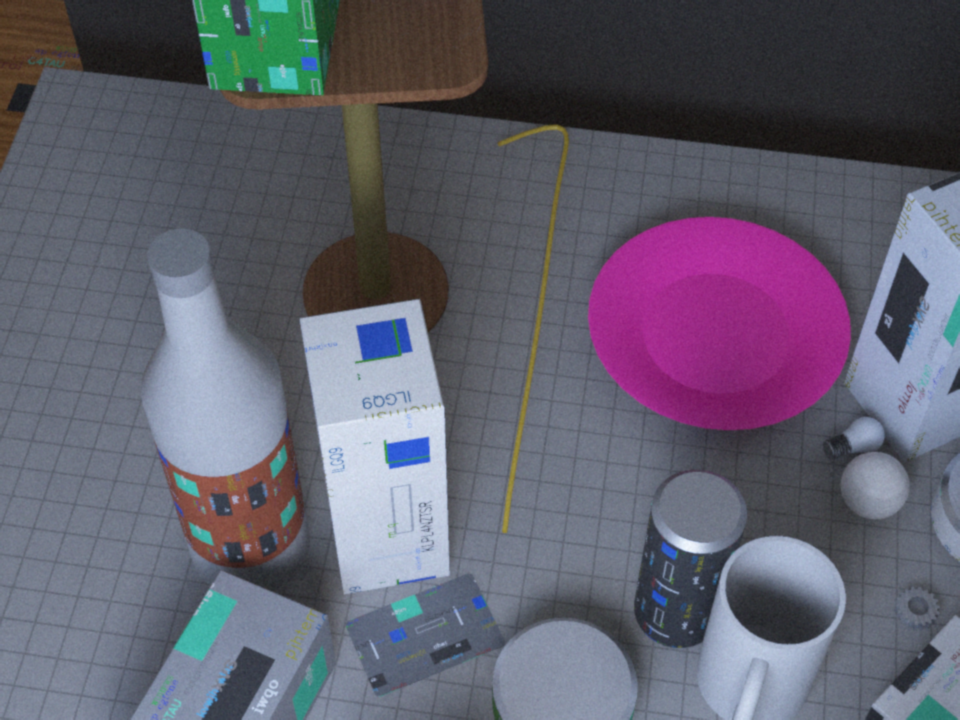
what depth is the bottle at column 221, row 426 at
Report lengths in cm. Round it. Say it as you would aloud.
eighty-six centimetres
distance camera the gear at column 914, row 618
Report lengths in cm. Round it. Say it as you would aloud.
one hundred centimetres
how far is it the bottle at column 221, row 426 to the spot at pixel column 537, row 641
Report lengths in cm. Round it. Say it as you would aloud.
twenty-four centimetres
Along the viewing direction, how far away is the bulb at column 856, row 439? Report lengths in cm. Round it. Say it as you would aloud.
one hundred six centimetres
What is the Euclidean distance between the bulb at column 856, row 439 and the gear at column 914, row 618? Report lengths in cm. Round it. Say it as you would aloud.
twelve centimetres
